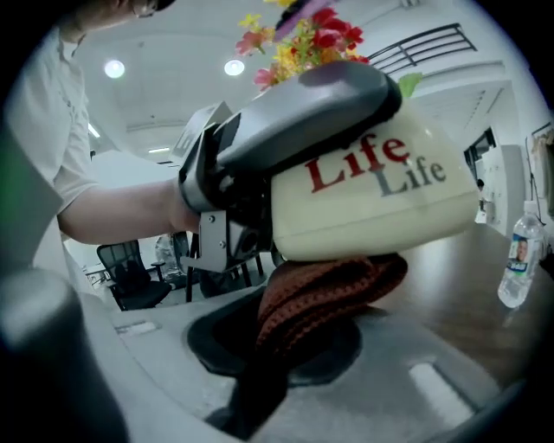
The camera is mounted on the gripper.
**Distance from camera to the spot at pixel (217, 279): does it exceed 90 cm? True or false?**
True.

